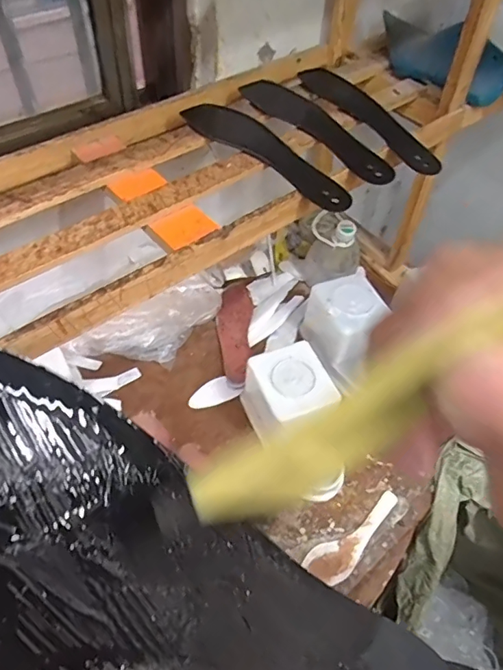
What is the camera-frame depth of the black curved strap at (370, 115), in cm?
68.5
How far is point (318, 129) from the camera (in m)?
0.655
